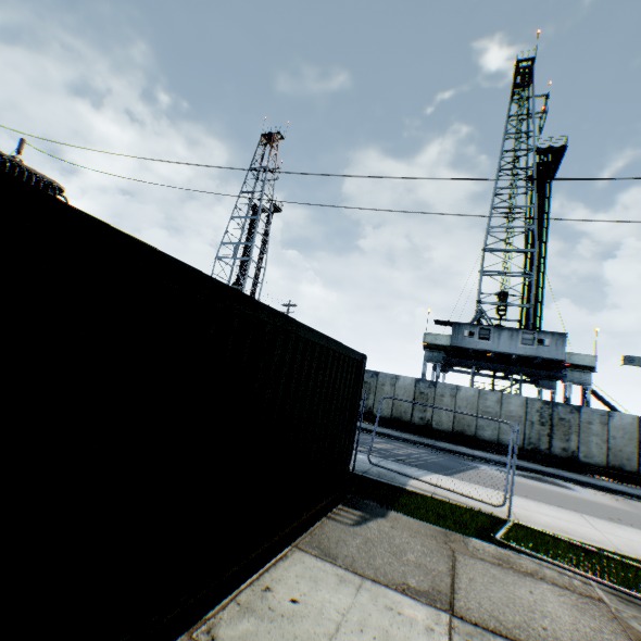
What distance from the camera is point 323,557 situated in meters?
4.78

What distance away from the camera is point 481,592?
15.5 feet

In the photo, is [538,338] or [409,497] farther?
[538,338]

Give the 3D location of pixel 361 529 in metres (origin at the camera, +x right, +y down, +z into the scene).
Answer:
(0.68, 3.54, 5.96)

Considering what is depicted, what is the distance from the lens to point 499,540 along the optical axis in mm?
6552

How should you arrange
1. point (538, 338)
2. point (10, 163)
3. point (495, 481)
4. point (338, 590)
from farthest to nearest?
point (538, 338)
point (495, 481)
point (10, 163)
point (338, 590)

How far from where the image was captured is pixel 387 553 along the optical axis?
5290 millimetres

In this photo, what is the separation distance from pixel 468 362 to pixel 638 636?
75.1 feet

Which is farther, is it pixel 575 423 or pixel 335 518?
pixel 575 423

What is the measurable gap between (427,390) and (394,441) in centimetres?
505

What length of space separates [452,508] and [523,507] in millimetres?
2758

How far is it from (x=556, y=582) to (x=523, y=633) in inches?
79.1

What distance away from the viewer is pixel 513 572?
18.2 feet

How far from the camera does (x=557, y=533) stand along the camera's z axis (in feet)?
25.8

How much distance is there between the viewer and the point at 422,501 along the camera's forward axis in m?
8.30

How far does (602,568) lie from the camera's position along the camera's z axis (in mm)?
6431

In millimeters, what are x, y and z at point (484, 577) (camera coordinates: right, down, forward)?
(2352, 3715, 5166)

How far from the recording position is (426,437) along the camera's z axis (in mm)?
21500

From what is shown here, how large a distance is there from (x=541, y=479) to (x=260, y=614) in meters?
16.5

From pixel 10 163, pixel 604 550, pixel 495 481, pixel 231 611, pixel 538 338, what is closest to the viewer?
pixel 231 611

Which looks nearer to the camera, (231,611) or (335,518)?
(231,611)

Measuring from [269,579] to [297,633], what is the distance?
829 millimetres

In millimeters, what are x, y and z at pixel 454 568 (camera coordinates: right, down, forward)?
(1965, 3657, 5248)
